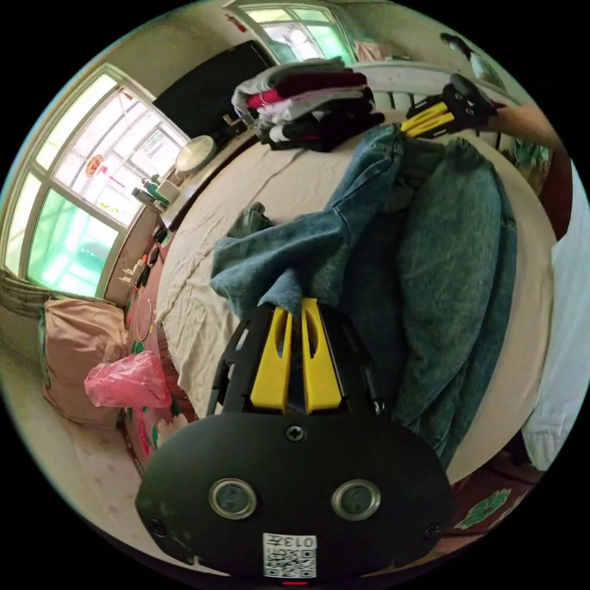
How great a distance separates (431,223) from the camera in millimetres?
219

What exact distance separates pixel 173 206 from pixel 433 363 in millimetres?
1526

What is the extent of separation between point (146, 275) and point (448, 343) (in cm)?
164.9

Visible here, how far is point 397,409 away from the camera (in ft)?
0.58

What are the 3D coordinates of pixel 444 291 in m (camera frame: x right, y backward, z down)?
(0.204, -0.189, -0.012)

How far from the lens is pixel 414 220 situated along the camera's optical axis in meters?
0.24

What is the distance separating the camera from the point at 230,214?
1.815ft

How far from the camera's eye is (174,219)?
0.81m

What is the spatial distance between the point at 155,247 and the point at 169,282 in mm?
924

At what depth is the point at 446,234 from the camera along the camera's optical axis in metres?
0.20

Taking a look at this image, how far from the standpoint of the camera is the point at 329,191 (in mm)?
396

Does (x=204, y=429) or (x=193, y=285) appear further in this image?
(x=193, y=285)

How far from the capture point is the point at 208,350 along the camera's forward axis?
395 millimetres

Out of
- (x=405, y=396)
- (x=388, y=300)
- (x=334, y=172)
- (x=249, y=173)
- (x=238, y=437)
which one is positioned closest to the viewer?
(x=238, y=437)

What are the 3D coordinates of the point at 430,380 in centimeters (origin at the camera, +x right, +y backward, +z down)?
(16.6, -16.4, 10.0)

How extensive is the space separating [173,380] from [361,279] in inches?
23.87

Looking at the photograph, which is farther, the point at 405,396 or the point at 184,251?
the point at 184,251

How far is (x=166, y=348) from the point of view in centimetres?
49.4

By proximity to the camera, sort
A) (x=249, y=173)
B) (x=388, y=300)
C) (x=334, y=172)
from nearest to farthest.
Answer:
1. (x=388, y=300)
2. (x=334, y=172)
3. (x=249, y=173)

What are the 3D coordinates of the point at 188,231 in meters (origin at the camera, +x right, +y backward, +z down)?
(-0.522, -0.691, -0.327)

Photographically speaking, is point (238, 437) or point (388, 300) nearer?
point (238, 437)

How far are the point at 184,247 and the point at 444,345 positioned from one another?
88.8 cm

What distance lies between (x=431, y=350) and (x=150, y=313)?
1.30 meters
